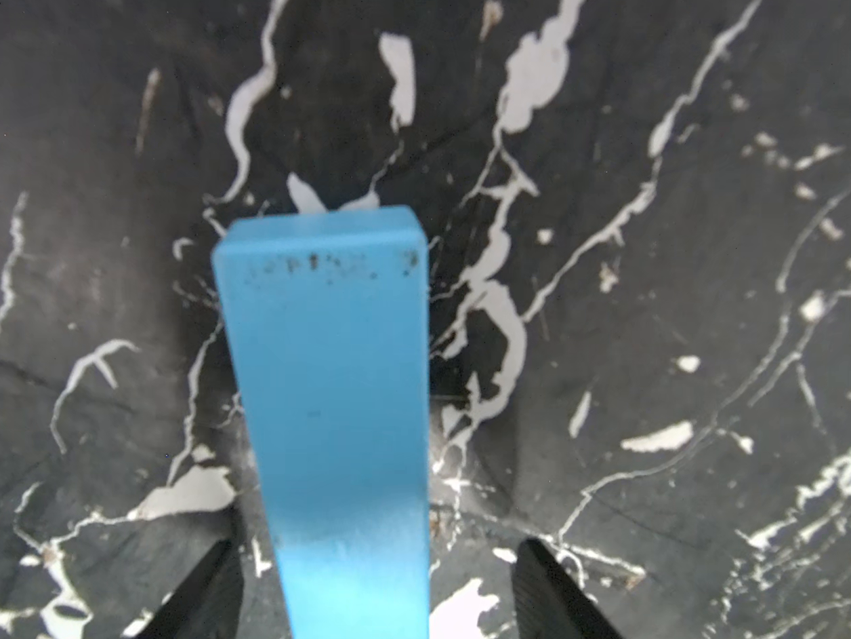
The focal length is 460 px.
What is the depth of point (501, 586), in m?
0.11
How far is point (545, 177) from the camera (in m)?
0.07
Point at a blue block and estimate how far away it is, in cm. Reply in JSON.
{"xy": [328, 403], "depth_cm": 6.6}
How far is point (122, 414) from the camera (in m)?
0.08
